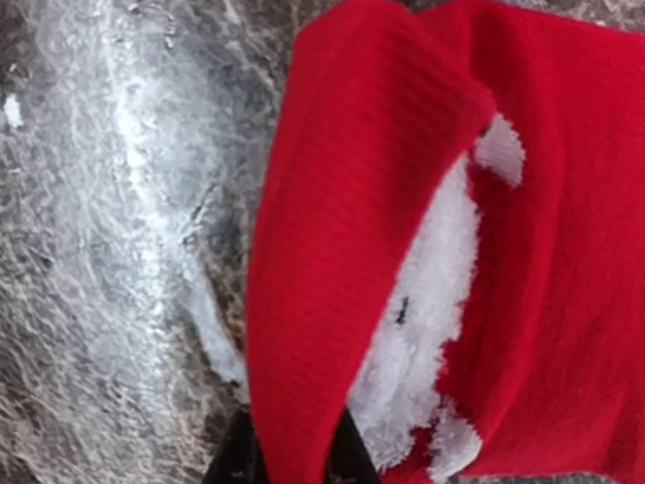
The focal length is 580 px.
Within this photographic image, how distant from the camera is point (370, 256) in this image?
69 mm

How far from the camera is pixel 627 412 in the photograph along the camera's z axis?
8.9 centimetres

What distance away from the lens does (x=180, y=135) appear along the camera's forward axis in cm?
8.2

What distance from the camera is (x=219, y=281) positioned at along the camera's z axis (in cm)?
9.0

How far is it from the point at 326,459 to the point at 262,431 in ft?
0.037

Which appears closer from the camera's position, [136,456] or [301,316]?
[301,316]

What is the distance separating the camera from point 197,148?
8.3 centimetres

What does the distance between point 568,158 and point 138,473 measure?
9.5cm

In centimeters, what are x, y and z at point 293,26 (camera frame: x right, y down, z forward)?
(-0.4, -3.0, 7.7)

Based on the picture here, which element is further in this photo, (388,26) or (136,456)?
(136,456)

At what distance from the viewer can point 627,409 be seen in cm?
8.9

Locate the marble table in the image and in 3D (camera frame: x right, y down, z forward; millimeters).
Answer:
(19, 163), at (-48, -12, 83)

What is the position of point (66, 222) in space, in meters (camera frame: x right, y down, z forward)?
(-0.041, -0.003, 0.086)

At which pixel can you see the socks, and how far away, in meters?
(639,283), 0.083 meters

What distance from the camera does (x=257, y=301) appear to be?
7.6cm

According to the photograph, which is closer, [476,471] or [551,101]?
[551,101]

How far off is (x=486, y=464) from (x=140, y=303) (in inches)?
2.59

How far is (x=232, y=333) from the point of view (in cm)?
9.2
